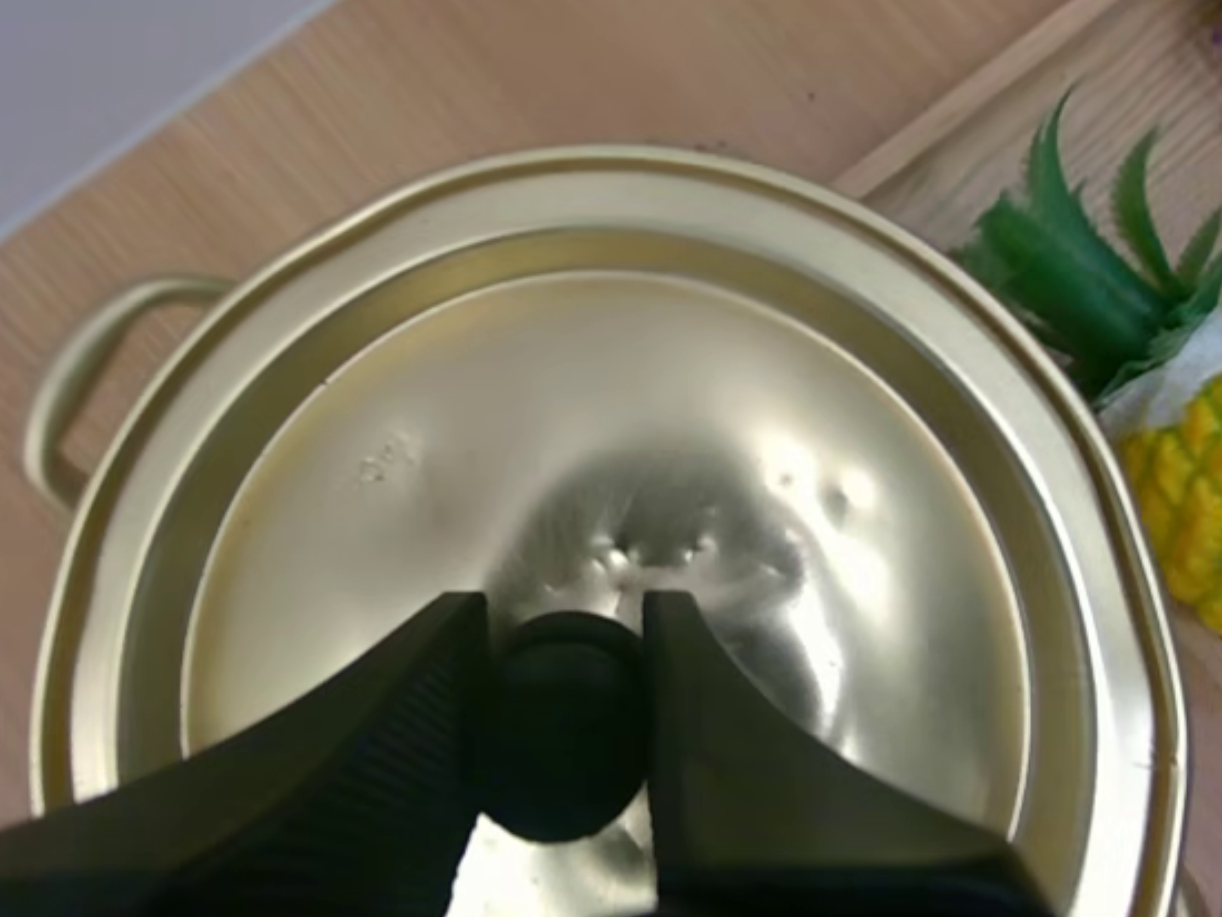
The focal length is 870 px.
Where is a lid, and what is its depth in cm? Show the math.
Location: (586, 379)
Edges: (116, 444), (1155, 585)
Size in pixels = sqrt((1155 - 116)^2 + (585 - 444)^2) = 1049 px
Physical size ≈ 17.5 cm
Depth = focal length * physical size / size in pixels = 870 * 17.5 / 1049 = 14.5 cm
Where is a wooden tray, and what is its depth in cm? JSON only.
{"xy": [1136, 52], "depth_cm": 24.4}
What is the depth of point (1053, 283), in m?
0.181
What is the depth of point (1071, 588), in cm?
14.6
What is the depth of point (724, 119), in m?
0.253
